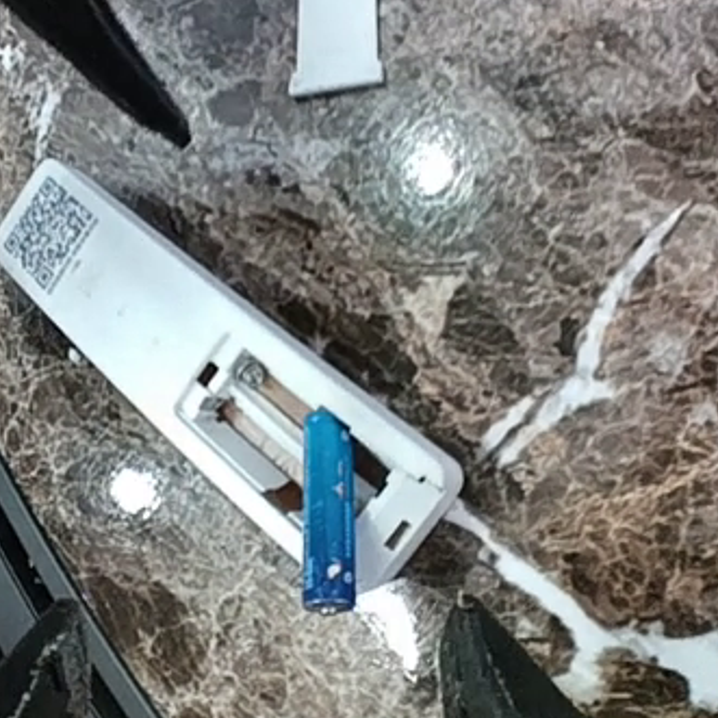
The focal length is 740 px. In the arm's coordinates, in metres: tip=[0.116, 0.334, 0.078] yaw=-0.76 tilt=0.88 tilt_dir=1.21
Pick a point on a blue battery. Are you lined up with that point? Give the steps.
Blue battery: at (328, 493)
Where the gripper would land if lowered vertically: (379, 593)
Gap right in the picture ≈ -0.008 m
Gap up in the picture ≈ 0.021 m
Picture right, in the arm's axes = (cos(yaw), sin(yaw)) = (cos(-0.76), sin(-0.76)) = (0.725, -0.689)
Picture up, in the arm's axes = (-sin(yaw), cos(yaw)) = (0.689, 0.725)
Move = gap right × picture right + gap up × picture up = -0.008 × (0.725, -0.689) + 0.021 × (0.689, 0.725) = (0.009, 0.021) m
New position = tip + move = (0.116, 0.334) + (0.009, 0.021) = (0.125, 0.355) m
Length of the move = √(0.009² + 0.021²) = 0.023 m
Lined up (within 0.02 m)? 0.023 ≥ 0.02, so no
